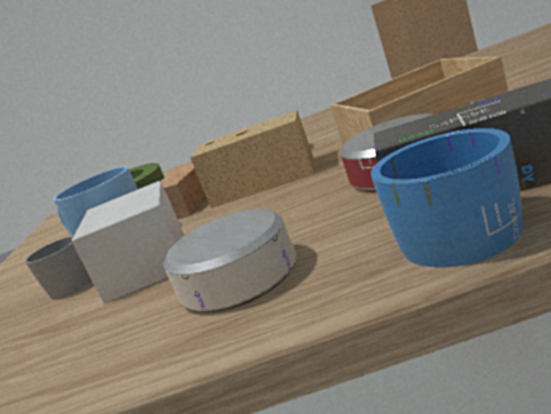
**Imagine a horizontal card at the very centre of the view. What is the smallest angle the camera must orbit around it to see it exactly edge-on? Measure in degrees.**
About 18°

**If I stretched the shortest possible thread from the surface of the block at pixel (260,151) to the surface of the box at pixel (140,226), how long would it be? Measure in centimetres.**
About 6 centimeters

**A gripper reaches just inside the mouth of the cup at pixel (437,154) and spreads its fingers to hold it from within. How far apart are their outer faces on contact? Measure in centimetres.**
About 6 centimeters

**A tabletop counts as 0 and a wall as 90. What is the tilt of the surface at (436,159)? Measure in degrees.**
About 89°

